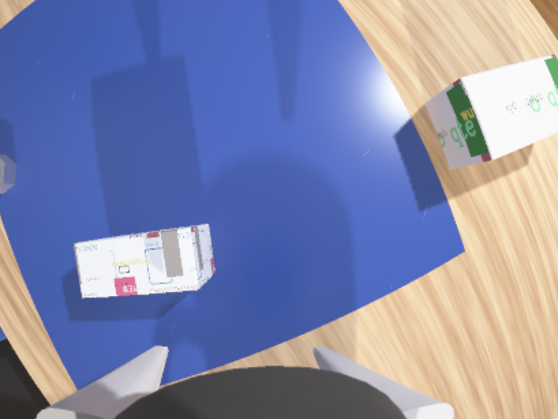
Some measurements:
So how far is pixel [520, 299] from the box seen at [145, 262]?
24.7cm.
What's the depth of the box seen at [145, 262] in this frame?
14.7cm.
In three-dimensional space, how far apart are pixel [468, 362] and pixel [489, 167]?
13.1cm.
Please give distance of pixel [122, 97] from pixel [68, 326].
16.2cm.
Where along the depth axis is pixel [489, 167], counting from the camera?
19.8cm.
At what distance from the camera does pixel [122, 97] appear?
19.4cm.
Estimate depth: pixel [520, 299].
19.8cm.
